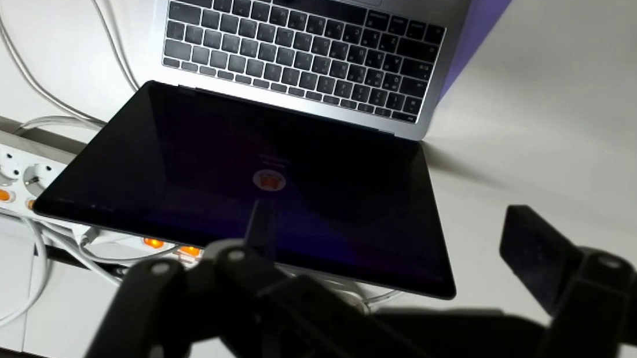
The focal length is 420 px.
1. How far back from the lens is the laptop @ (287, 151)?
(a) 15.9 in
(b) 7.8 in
a
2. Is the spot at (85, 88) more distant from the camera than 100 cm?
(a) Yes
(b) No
b
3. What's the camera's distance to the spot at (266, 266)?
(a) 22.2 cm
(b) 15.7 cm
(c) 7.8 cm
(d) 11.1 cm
d
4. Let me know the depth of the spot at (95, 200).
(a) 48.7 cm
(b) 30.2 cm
b
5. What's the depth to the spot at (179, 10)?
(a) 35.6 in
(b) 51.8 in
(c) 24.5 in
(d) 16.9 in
d
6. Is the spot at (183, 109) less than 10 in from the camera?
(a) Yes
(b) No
b
